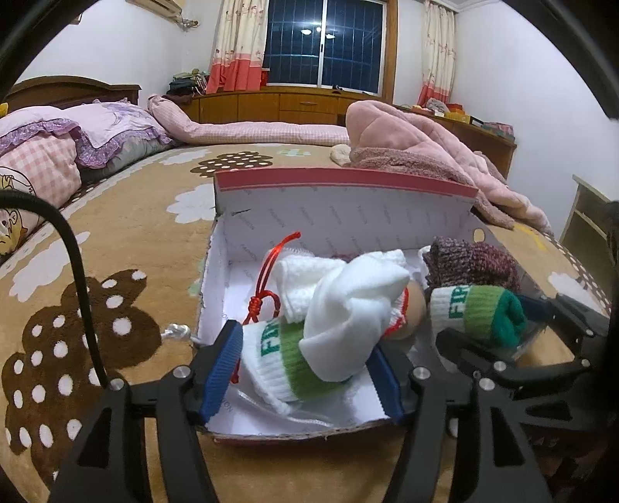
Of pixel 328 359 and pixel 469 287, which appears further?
pixel 469 287

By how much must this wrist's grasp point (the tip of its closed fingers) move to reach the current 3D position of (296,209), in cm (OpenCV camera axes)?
(-0.2, -8.1, 6.5)

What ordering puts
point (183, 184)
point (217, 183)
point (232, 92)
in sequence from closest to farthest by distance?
point (217, 183) → point (183, 184) → point (232, 92)

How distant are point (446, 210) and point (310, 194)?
0.524ft

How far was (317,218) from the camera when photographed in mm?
205

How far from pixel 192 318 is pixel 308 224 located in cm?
12.7

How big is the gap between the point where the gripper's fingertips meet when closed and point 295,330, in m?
0.02

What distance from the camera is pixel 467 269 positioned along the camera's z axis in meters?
0.13

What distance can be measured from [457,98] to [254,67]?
7.231 ft

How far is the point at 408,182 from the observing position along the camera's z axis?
0.648 feet

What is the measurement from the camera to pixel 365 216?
0.21 m

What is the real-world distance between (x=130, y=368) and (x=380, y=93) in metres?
3.00

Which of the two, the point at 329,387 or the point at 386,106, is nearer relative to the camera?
the point at 329,387

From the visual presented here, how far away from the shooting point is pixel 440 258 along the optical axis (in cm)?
13.8

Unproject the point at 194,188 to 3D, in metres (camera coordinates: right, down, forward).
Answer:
(-0.211, -0.153, 0.426)

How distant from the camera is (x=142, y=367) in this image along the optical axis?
0.13 m

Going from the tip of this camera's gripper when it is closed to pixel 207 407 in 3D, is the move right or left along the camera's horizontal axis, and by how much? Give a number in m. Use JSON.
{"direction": "left", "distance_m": 0.031}

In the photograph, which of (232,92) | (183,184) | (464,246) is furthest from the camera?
(232,92)

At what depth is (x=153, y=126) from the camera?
0.73m

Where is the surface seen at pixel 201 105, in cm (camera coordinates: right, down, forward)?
(-92.9, -151.8, 173.7)

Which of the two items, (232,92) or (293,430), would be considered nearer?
(293,430)

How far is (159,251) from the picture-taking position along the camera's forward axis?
0.827 ft

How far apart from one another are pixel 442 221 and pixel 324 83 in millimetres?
2697

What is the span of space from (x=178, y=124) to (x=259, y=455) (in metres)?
1.14

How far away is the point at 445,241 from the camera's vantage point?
0.14m

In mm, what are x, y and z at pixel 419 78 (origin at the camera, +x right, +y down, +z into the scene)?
(1345, -2085, 1772)

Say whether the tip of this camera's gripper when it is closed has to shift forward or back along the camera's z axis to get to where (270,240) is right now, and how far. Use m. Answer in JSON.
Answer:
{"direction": "forward", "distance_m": 0.079}
